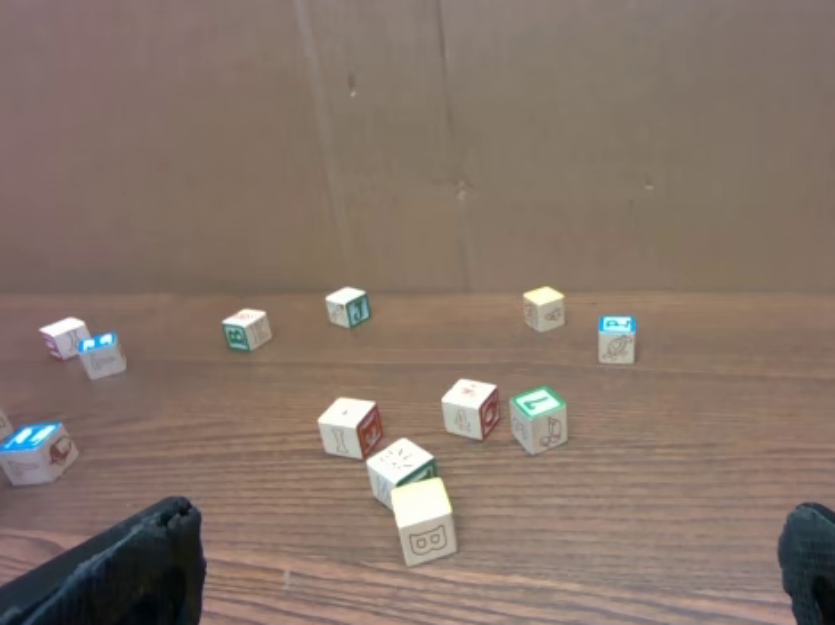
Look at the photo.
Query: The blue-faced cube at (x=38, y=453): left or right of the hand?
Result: left
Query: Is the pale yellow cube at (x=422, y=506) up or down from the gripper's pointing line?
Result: down
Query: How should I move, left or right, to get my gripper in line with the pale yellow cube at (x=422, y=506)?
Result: left
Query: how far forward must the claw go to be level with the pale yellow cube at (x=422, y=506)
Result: 170 millimeters
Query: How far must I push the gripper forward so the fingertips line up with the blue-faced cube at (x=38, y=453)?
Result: 244 millimeters
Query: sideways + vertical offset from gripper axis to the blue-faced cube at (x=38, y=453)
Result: left 323 millimeters and down 176 millimeters
